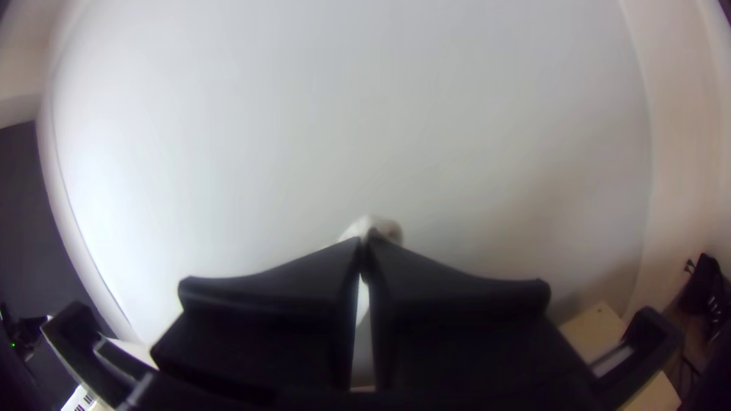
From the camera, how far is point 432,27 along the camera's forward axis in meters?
0.316

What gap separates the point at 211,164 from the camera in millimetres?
386

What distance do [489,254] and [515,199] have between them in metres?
0.104

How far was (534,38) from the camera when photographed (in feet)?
0.998

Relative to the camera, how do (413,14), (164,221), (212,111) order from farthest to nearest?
(164,221), (212,111), (413,14)

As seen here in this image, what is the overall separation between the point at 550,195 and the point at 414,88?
0.955 feet

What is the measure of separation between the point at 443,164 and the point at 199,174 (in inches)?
15.97

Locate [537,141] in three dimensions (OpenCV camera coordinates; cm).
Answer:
(26.7, -5.2, 34.4)

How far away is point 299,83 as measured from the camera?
34.7 centimetres

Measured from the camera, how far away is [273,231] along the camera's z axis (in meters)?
0.407

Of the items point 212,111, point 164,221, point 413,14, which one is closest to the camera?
point 413,14

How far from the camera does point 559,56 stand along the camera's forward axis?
306mm

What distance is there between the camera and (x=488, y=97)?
1.099 ft

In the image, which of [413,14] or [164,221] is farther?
[164,221]

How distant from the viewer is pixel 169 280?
47.3 cm

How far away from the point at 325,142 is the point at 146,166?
0.400 metres

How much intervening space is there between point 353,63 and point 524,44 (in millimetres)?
264

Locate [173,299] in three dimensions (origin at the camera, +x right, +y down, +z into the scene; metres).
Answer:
(-0.507, 0.330, 0.491)

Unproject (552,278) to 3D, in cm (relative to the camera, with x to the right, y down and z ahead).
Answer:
(37.7, 21.0, 40.0)

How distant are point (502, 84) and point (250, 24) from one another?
0.390 metres

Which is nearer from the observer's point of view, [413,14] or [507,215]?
[413,14]

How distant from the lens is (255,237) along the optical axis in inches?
16.27

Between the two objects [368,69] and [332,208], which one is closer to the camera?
[368,69]
